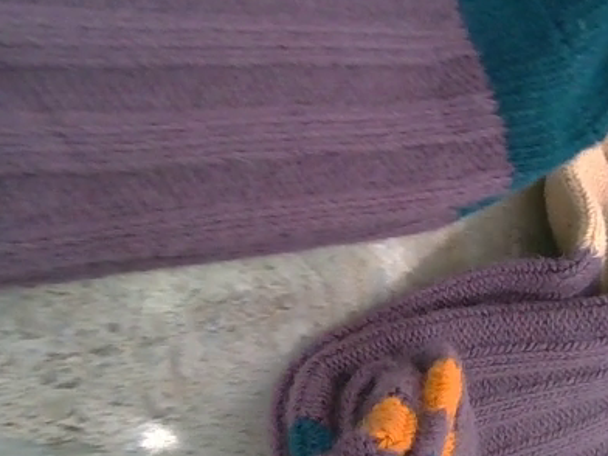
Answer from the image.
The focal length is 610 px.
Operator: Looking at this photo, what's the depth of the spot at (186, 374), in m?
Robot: 0.092 metres from the camera.
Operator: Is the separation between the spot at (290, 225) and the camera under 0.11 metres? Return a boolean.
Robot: True
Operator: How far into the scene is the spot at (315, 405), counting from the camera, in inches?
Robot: Maybe 3.8 inches.
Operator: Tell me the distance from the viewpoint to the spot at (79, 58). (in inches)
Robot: 2.7 inches from the camera.
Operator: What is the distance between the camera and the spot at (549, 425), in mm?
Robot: Its depth is about 115 millimetres.
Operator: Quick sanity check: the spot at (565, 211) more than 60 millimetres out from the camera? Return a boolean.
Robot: True
